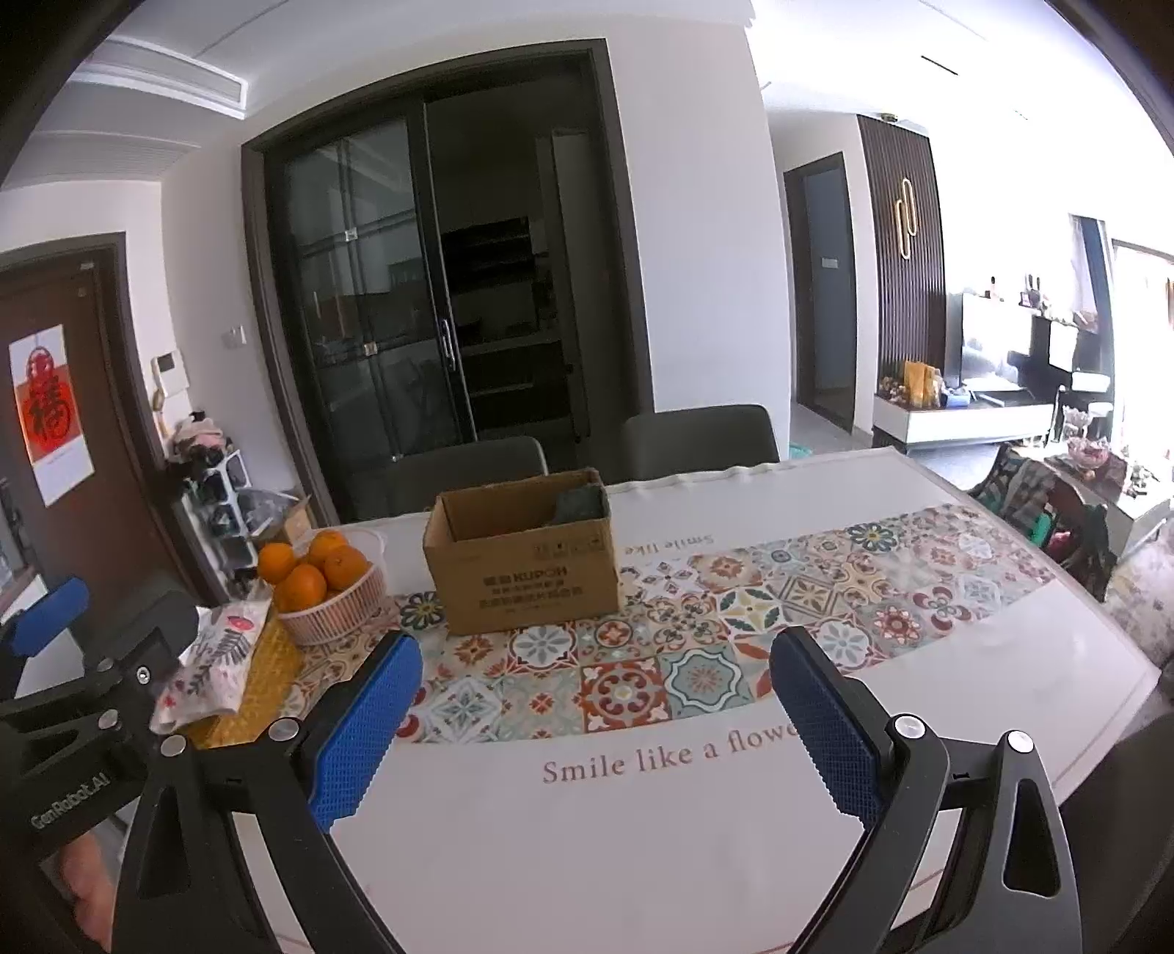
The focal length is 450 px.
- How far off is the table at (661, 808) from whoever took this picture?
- 342 millimeters.
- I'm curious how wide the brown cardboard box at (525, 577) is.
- 229 millimeters.
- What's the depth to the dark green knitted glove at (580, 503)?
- 618 millimeters.
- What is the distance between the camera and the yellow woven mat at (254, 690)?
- 416 millimeters.
